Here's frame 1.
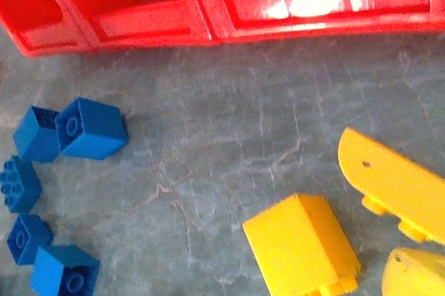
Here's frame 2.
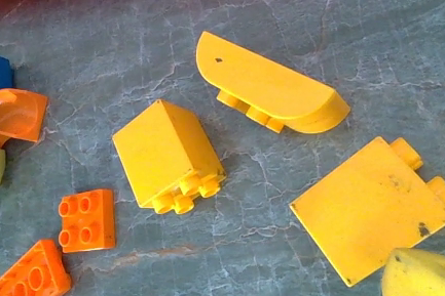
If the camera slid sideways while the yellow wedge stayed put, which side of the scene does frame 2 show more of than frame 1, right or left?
right
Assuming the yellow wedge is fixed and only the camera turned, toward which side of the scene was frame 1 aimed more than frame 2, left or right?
left
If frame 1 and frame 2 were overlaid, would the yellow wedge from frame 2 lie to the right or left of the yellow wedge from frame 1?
left
